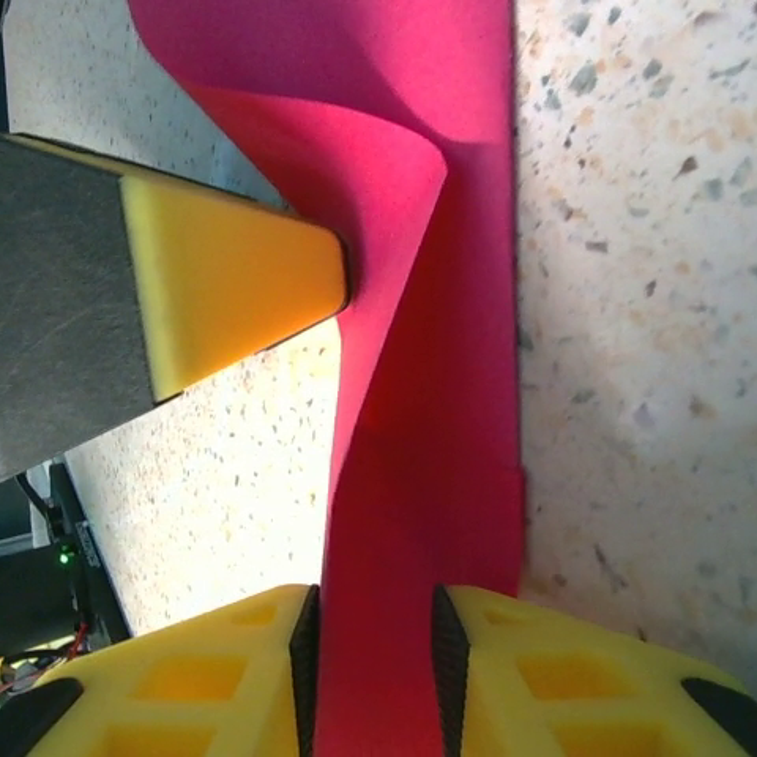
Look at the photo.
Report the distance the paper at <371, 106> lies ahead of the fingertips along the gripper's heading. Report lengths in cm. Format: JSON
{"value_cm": 4.9}

